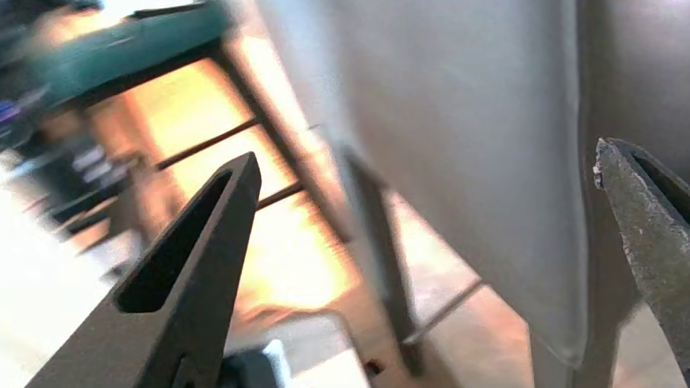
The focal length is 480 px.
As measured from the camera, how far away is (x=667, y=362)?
0.684 m

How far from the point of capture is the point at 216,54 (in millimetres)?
841

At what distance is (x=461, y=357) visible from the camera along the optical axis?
803 mm

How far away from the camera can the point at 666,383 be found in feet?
2.178

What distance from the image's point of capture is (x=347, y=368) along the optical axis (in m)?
0.589

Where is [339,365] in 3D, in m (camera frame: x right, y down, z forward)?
(-0.005, 0.210, 0.593)

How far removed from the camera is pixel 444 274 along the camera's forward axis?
3.075 ft

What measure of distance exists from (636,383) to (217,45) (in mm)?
861

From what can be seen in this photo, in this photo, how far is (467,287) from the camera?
901 millimetres

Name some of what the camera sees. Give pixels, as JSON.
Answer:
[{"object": "teal stool", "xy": [132, 47]}]

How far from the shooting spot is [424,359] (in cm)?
82.1

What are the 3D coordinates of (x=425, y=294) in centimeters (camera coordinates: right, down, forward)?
(15.7, 19.4, 92.2)
